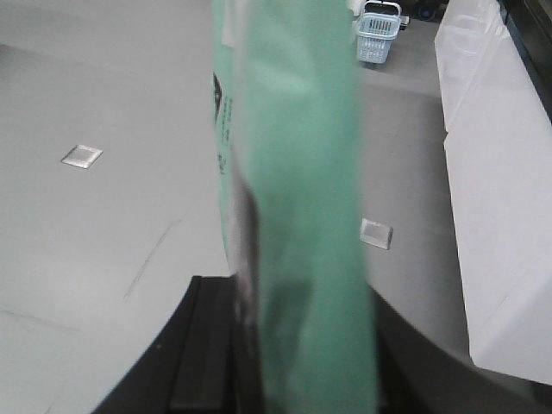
Q1. Along the viewing direction, how far away is the surface at 548,241?
(A) 0.45 meters
(B) 0.71 meters
A1. B

Q2. From the camera, how far is the surface at 485,97?
(A) 1.15 meters
(B) 0.60 meters
A2. A

Q3. Q: distance between the surface at 125,192 and the surface at 380,316?
(A) 3.79 meters
(B) 1.55 meters
(C) 5.93 meters
(D) 2.43 meters
A3. B

Q4. Find the depth of the surface at 54,161.
(A) 3.34 meters
(B) 0.79 meters
(C) 6.87 meters
(D) 1.62 meters
A4. D

Q5. dist the surface at 313,202 to the surface at 54,161?
(A) 2.99 meters
(B) 1.04 meters
(C) 0.61 meters
(D) 1.76 meters
A5. D

Q6. What distance is the surface at 372,301 from the camera at?
(A) 0.06 meters
(B) 0.09 meters
A6. B

